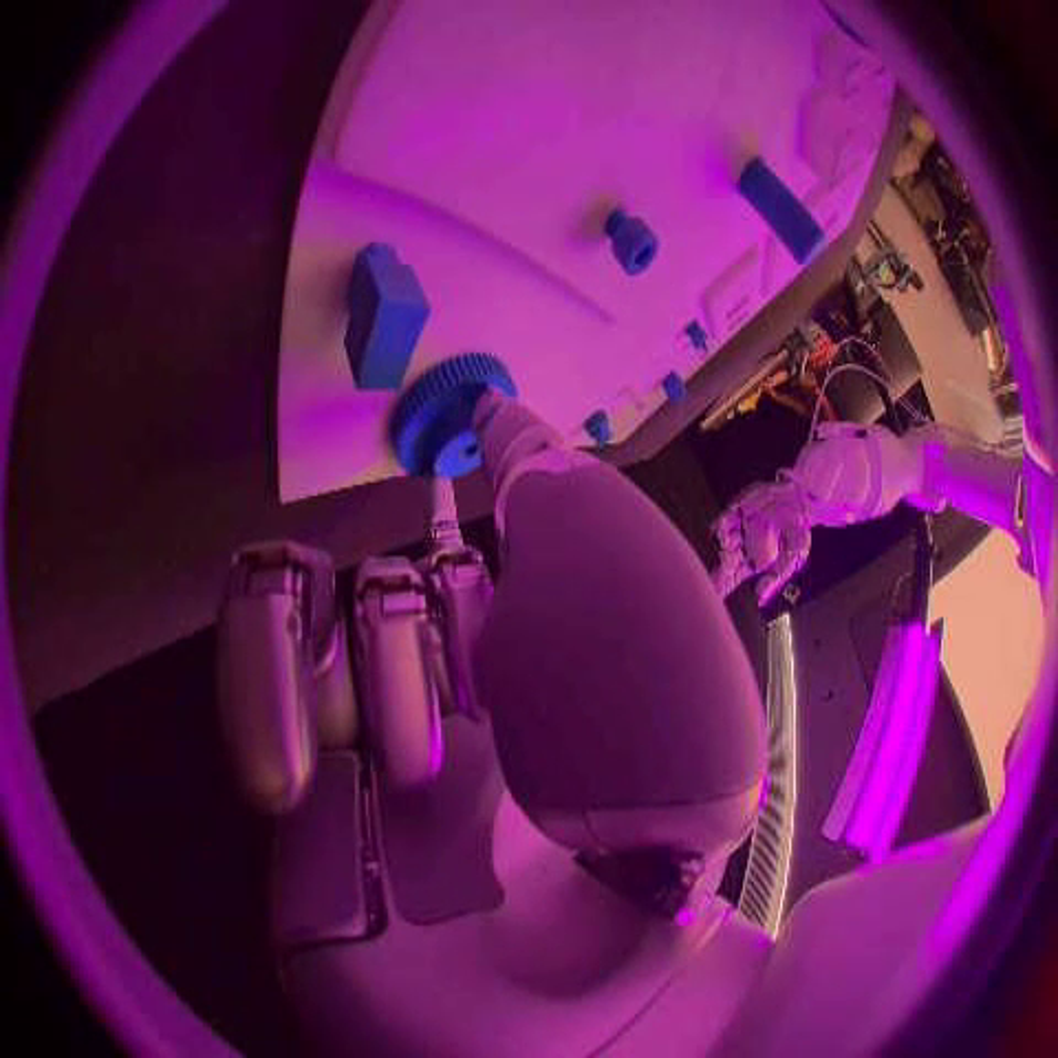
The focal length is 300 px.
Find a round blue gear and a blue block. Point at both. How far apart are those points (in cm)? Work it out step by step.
Round blue gear: at (430, 424), depth ≈ 12.8 cm
Blue block: at (386, 303), depth ≈ 5.1 cm
Gap in the image plane ≈ 1.4 cm
Depth gap = 12.8 − 5.1 = 7.7 cm
Straight-line distance = √(gap in the image plane² + depth gap²) = √(1.4² + 7.7²) = 7.8 cm
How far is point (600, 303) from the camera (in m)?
0.118
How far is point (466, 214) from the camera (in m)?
0.054
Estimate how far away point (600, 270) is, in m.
0.093
